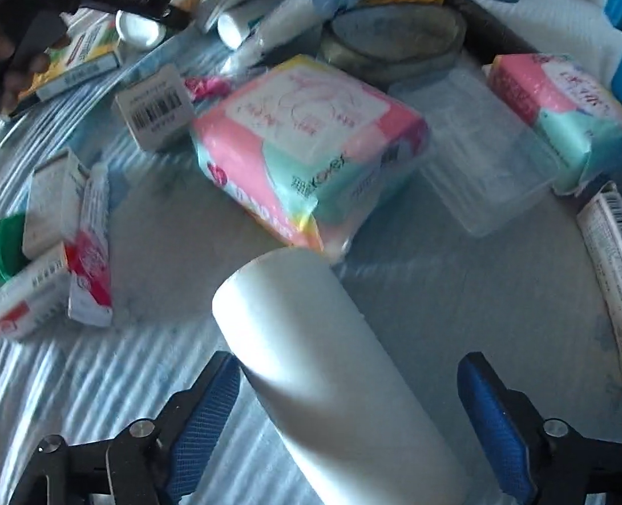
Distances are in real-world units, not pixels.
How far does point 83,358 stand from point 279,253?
0.390 ft

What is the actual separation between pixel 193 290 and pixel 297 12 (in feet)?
0.512

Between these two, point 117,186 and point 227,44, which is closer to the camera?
point 117,186

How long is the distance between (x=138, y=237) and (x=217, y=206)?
4.5 cm

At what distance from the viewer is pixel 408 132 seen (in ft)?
0.423

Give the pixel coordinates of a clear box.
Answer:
[488, 169]

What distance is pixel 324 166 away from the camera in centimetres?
12.0

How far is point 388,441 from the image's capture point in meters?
0.084

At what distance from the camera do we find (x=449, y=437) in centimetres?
11.9

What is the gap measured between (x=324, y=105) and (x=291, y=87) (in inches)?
0.79

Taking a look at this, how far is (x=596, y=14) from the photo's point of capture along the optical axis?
0.296 meters

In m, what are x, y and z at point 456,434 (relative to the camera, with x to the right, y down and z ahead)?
(0.057, 0.074, 0.119)

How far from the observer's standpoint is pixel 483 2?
268 mm

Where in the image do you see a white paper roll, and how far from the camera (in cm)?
(339, 386), 9.2 cm

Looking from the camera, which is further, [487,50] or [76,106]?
[76,106]

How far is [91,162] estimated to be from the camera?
19.3 centimetres

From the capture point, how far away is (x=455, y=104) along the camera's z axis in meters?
0.173

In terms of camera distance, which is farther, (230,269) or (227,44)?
(227,44)

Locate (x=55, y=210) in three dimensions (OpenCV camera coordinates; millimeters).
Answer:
(-131, -22, 144)
